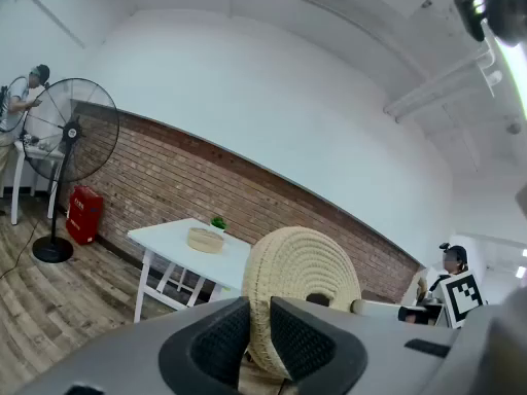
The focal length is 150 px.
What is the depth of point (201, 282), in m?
0.721
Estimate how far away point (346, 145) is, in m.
1.297
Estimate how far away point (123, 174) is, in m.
1.275
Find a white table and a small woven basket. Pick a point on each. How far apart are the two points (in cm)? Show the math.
White table: at (164, 235), depth ≈ 76.6 cm
Small woven basket: at (206, 240), depth ≈ 79.9 cm
Gap in the image plane ≈ 23.5 cm
Depth gap = 79.9 - 76.6 = 3.3 cm
Total distance = √(gap in the image plane² + depth gap²) = √(23.5² + 3.3²) = 23.7 cm
